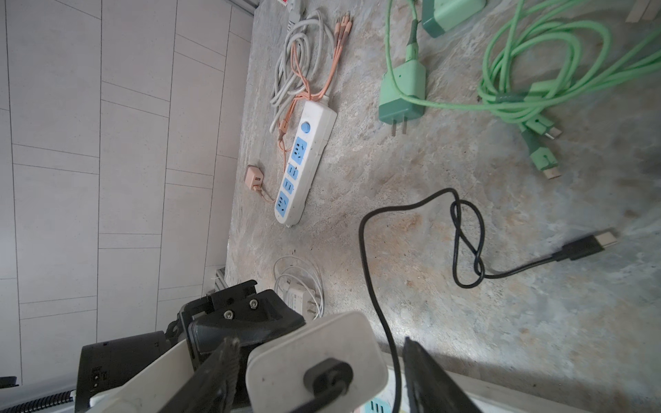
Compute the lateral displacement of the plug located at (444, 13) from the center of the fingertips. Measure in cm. right by 11.4
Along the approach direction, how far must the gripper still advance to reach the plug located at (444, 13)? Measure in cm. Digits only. 19.7
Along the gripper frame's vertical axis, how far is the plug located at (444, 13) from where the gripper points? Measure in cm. up by 14.9
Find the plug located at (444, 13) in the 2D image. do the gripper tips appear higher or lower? lower
